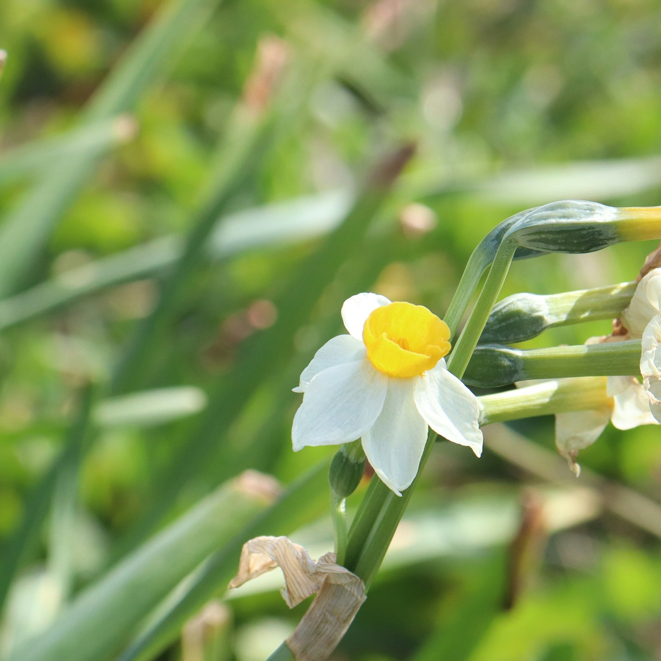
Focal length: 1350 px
1. For a two-finger grasp, how wide is the daffodil flower at column 386, row 388? [centimetres] Number only.
3.5
2. For a two-finger grasp, how wide is the flower stem at column 551, row 362? [centimetres] Number only.
0.6
3. How much distance separates the camera from the dried papery sheath? [centimetres] Number only.
24.1
4. Please tell me the depth of the daffodil flower at column 386, row 388 as seen from the camera. [centimetres] Number only.
23.7
5. dist the daffodil flower at column 386, row 388 to the flower stem at column 551, row 362? [centimetres] Number only.
3.3
